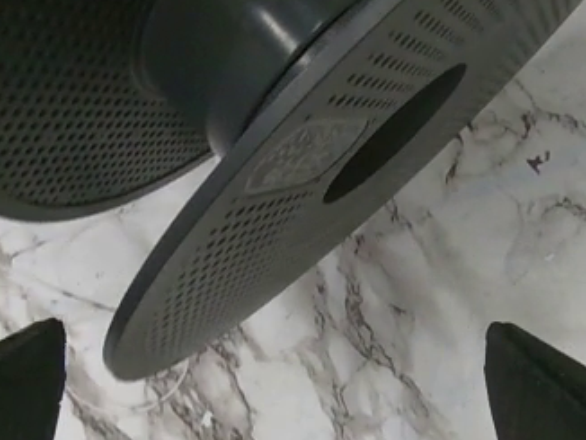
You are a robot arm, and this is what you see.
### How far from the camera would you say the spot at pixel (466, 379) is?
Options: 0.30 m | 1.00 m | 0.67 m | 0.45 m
0.30 m

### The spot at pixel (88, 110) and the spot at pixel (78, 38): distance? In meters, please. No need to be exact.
0.03 m.

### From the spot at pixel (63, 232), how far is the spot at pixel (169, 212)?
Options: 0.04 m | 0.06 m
0.06 m

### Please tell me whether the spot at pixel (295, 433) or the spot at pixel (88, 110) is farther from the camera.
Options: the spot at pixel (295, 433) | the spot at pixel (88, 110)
the spot at pixel (295, 433)

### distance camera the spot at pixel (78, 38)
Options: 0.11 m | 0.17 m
0.17 m

